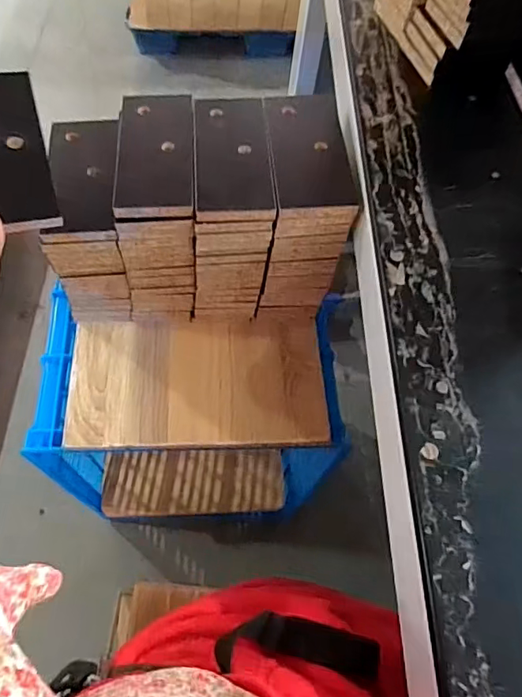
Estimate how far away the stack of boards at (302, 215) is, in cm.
69.8
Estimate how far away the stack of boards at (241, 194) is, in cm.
69.8
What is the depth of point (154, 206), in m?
0.656
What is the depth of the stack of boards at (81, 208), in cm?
70.3
